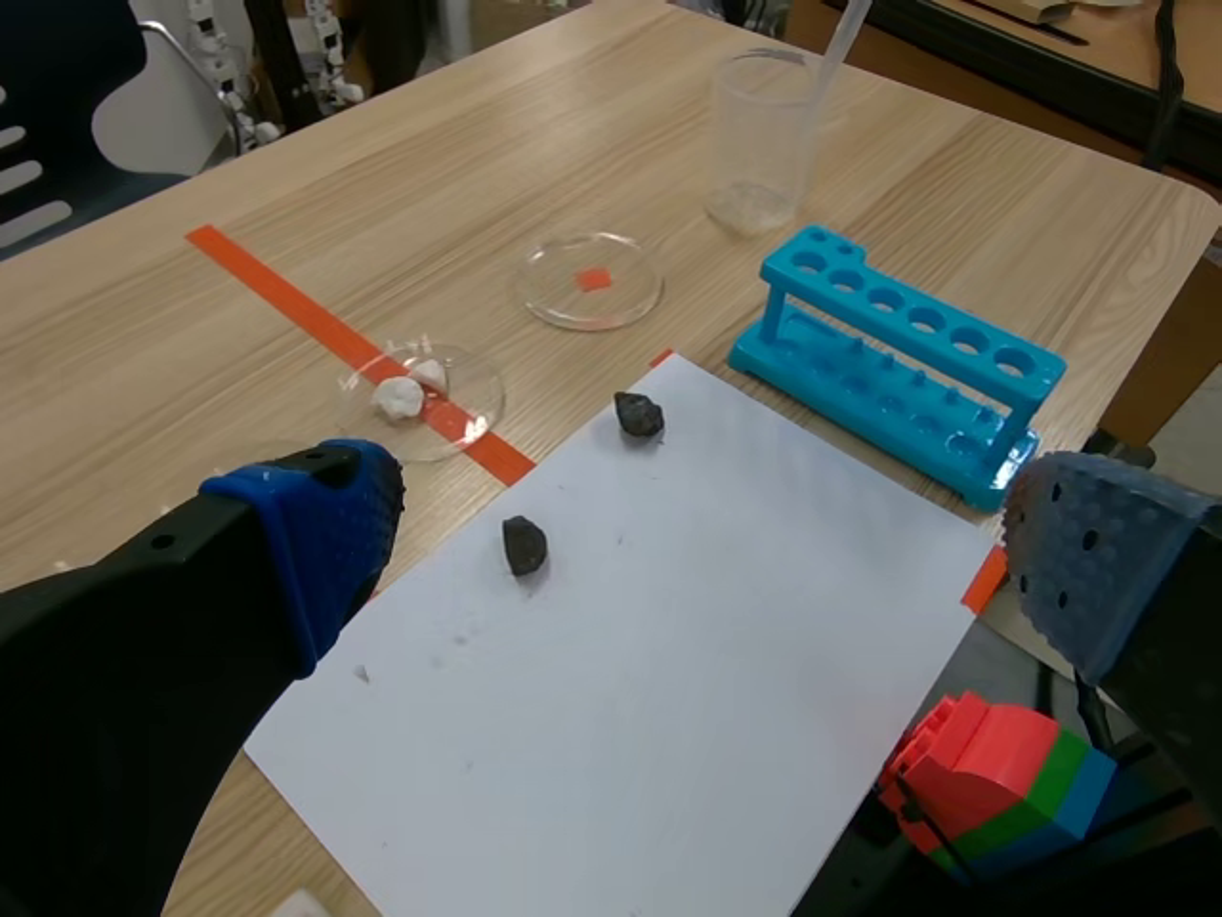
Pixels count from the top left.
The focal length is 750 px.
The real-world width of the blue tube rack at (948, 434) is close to 7.6 centimetres.
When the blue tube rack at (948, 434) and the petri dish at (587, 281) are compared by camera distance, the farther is the petri dish.
